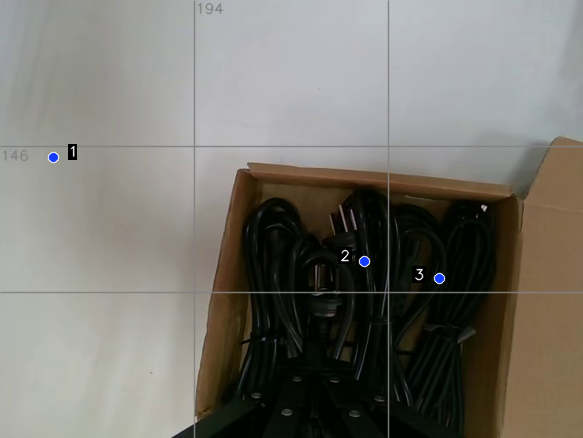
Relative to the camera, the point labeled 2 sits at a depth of 0.247 m.
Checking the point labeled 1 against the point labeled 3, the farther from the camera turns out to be the point labeled 1.
